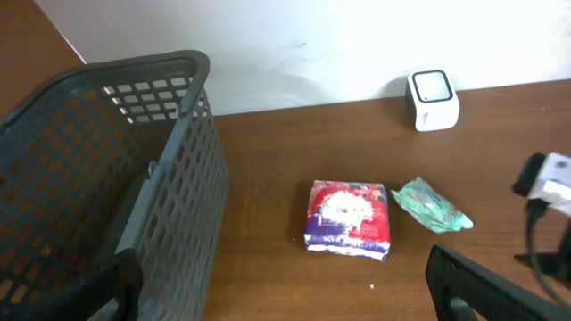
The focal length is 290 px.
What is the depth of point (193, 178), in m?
0.409
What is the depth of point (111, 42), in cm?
67.8
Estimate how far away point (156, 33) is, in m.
0.659
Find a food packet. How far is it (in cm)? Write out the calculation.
Position in the image: (431, 209)
Opposite edges: (420, 222), (441, 197)
Size in pixels = √((441 - 420)² + (222 - 197)²) = 33 px
Actual size ≈ 5.5 cm
Distance = focal length · actual size / size in pixels = 290 · 5.5 / 33 = 48.3 cm
